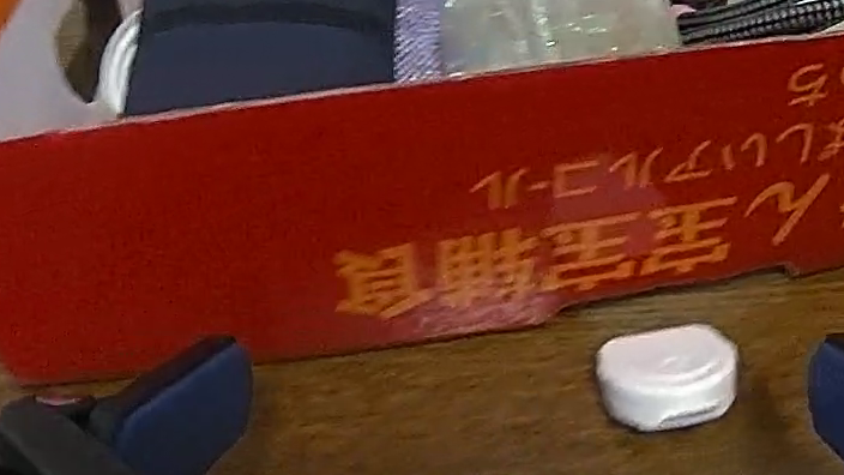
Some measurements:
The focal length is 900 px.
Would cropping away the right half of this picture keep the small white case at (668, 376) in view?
no
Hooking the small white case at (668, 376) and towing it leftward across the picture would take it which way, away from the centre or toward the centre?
toward the centre
